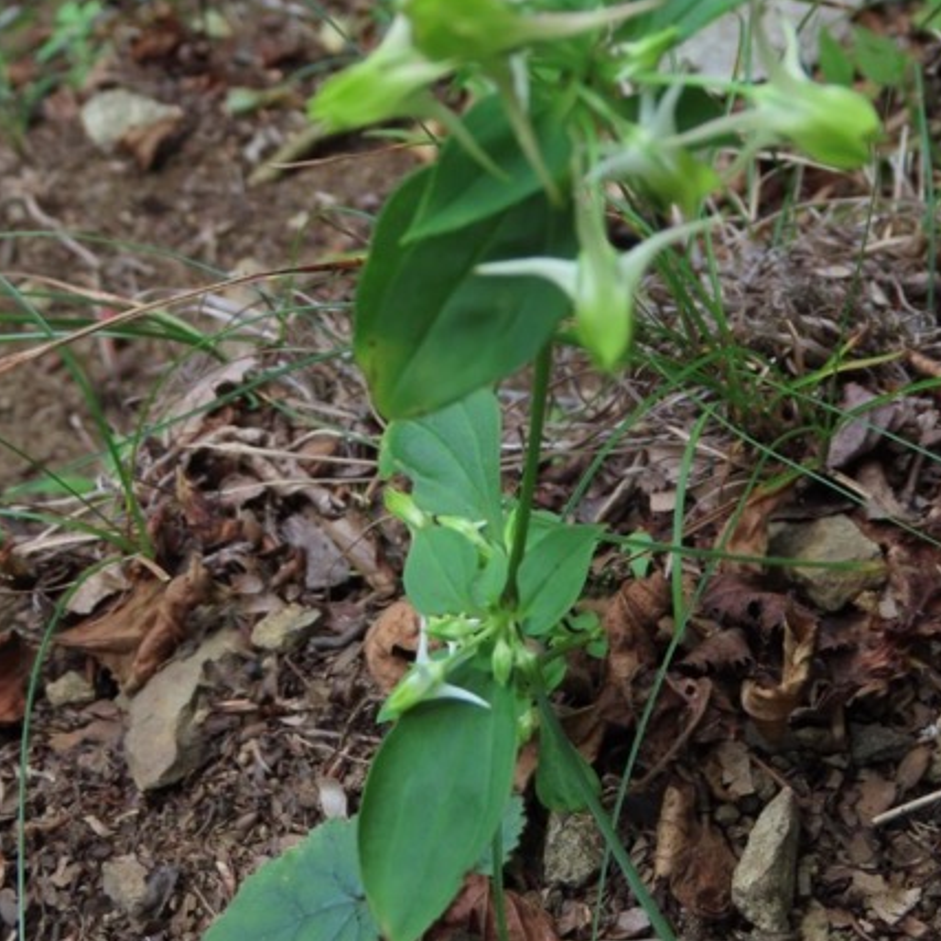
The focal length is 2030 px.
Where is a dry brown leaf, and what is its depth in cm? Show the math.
Pixel: (142, 626)
Edge pixels: (98, 660), (208, 576)
Size in the image = √((208 − 98)² + (660 − 576)²) = 138 px
Real size ≈ 2.7 cm
Depth = focal length × real size / size in the image = 2030 × 2.7 / 138 = 39.7 cm
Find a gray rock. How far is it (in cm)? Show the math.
Pixel: (770, 871)
Edge pixels: (759, 939), (781, 792)
Size in the image = √((781 − 759)² + (939 − 792)²) = 149 px
Real size ≈ 2.4 cm
Depth = focal length × real size / size in the image = 2030 × 2.4 / 149 = 32.7 cm
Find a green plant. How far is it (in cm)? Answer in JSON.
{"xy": [496, 305], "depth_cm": 26.3}
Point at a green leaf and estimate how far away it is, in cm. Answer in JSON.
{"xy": [435, 805], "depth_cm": 30.1}
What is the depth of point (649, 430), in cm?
39.7
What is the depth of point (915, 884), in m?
0.33
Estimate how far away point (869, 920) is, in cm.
33.1
